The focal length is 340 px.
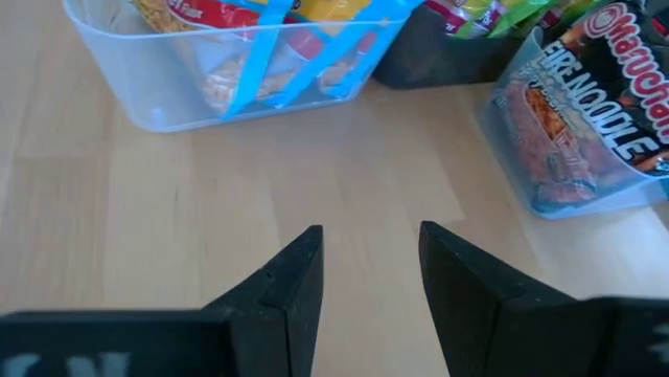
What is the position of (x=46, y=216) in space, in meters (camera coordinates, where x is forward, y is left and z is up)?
(0.181, 0.155, -0.015)

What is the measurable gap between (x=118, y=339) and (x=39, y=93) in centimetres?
25.7

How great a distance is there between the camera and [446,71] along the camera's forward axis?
0.979ft

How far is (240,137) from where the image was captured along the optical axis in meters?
0.238

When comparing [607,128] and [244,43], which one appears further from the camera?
[607,128]

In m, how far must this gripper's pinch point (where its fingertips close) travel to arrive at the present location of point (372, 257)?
0.115

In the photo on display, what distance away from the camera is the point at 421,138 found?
285 mm

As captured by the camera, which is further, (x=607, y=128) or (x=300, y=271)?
(x=607, y=128)

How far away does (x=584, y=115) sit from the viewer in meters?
0.225

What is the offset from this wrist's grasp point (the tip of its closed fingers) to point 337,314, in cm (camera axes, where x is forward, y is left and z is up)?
(8.7, 0.9, -5.5)

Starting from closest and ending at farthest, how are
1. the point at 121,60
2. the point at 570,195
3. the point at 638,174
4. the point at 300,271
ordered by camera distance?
the point at 300,271 → the point at 121,60 → the point at 638,174 → the point at 570,195

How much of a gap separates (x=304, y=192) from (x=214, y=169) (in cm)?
6.1

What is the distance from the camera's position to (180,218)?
0.654 feet

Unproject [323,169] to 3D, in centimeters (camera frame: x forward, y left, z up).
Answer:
(24.4, 0.8, 1.3)

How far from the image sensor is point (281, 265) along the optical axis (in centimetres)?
7.7

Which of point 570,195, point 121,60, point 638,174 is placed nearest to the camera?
point 121,60

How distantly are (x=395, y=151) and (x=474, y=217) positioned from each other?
0.257 feet

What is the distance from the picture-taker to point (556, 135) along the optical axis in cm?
24.3

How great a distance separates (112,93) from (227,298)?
0.747 ft

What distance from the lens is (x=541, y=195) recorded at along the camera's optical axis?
26.4cm

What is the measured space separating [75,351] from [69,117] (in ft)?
0.769

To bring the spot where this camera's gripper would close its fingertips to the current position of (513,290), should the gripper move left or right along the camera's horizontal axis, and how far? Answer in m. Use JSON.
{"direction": "right", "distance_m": 0.024}

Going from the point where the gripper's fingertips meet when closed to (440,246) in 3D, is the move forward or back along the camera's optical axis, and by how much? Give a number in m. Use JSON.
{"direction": "back", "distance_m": 0.023}

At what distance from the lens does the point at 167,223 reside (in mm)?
196

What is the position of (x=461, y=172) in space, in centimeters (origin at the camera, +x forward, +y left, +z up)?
(27.9, -10.5, 1.3)

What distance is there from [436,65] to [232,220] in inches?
8.08

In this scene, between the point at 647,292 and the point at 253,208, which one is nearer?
the point at 253,208
